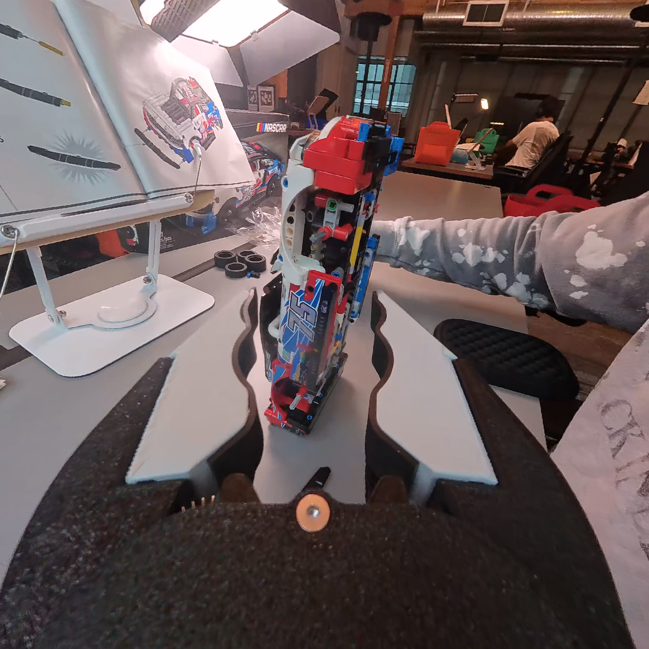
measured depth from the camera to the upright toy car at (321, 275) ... 0.198 m
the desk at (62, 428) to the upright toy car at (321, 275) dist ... 0.300 m
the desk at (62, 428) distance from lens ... 0.285 m
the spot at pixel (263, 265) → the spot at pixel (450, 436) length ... 0.561 m
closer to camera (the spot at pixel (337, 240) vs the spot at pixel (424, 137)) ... The spot at pixel (337, 240)
